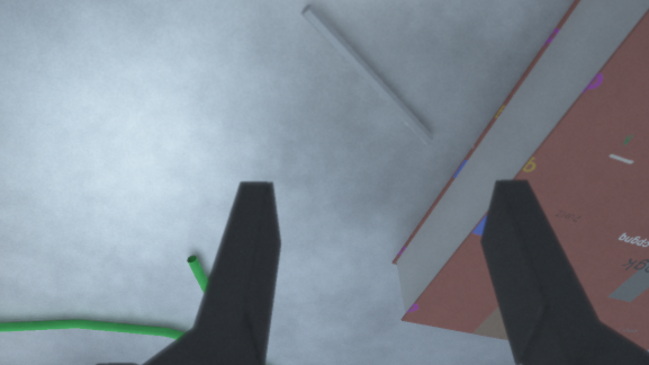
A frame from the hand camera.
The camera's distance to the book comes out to 169 millimetres.
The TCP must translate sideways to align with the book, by 80 millimetres right.
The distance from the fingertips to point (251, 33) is 84 millimetres.
